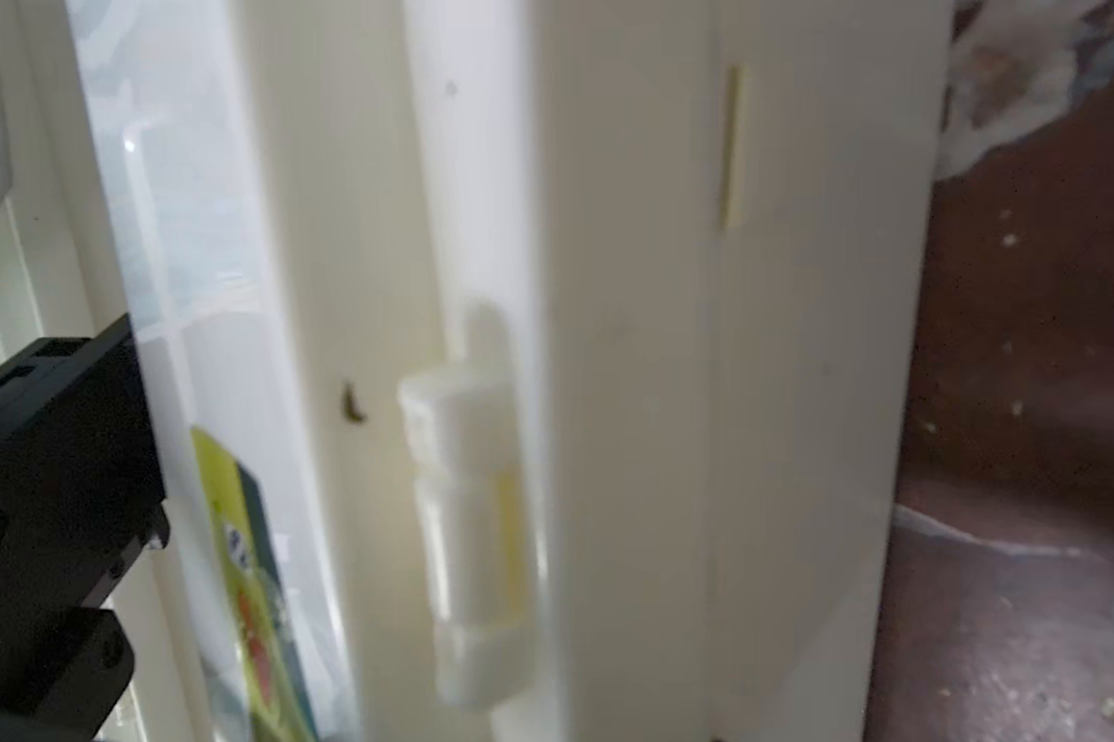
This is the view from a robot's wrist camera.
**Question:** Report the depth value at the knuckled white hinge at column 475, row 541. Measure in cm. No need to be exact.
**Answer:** 7 centimetres

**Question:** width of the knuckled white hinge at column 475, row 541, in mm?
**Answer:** 10 millimetres

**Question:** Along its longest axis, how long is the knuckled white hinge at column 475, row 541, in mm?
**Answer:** 33 millimetres

